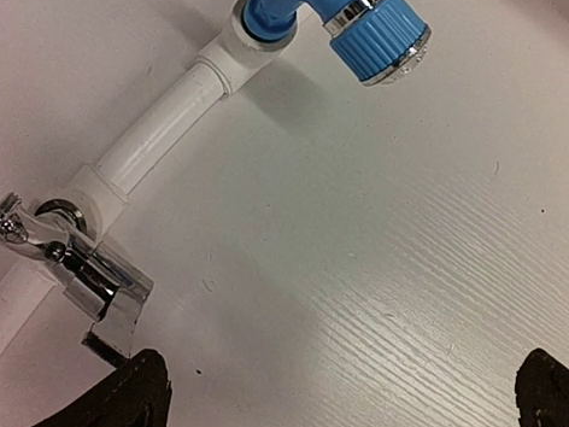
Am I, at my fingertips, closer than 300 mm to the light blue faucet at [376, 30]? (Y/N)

Y

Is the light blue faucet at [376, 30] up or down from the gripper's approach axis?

up

